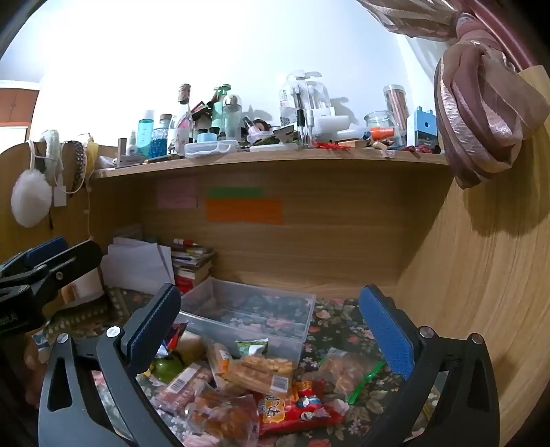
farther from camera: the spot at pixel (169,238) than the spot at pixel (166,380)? Yes.
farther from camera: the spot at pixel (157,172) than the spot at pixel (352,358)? Yes.
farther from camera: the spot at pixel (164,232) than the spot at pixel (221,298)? Yes.
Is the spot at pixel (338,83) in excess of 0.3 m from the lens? Yes.
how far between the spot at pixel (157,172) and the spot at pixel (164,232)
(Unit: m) Estimated: 0.271 m.
